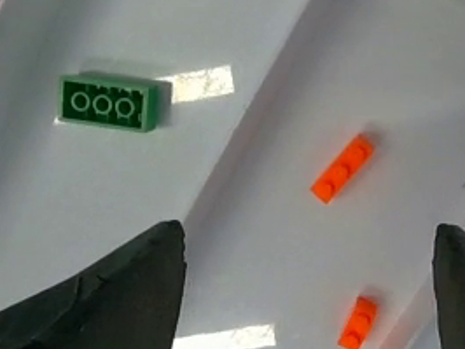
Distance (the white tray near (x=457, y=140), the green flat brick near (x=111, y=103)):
5 inches
